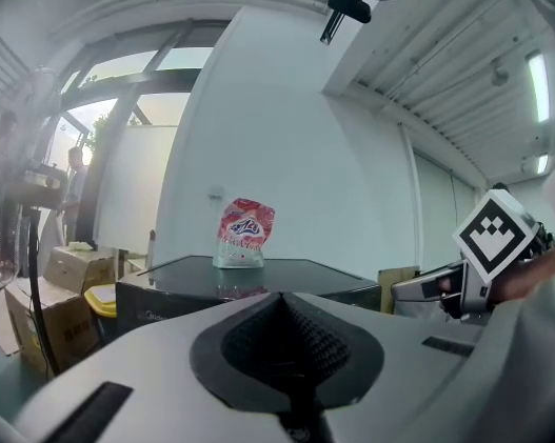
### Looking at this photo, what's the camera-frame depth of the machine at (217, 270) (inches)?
Roughly 17.7 in.

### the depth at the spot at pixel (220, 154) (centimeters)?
It's roughly 104.3 cm from the lens.

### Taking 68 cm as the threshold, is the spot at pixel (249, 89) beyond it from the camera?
yes

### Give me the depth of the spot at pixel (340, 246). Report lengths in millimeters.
The spot at pixel (340, 246) sits about 1193 mm away.

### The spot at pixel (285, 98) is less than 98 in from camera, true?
yes

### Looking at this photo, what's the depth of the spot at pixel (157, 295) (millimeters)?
Close to 233 mm.

